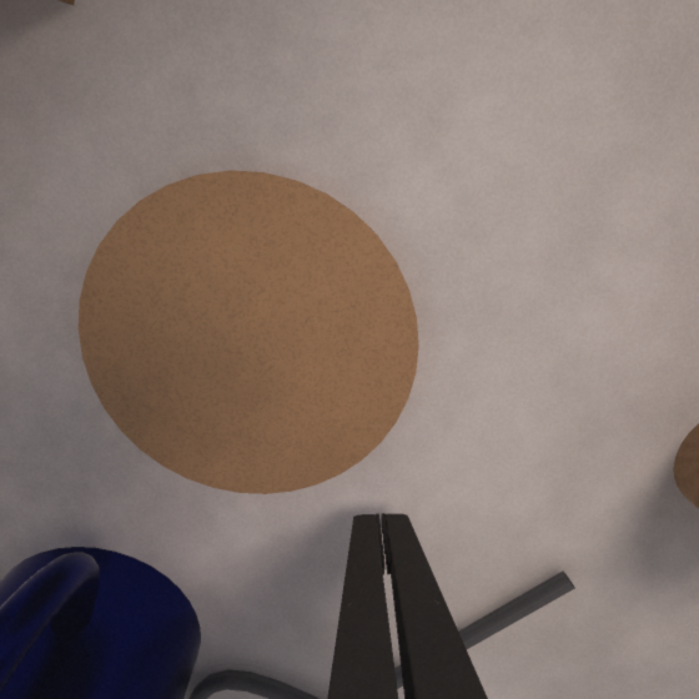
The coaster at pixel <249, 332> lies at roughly 123 millimeters from the camera.
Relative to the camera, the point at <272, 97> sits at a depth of 109 millimeters.
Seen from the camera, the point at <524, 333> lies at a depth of 128 millimeters.
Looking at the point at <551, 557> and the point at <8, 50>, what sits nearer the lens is the point at <8, 50>.
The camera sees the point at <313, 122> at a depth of 111 millimeters.
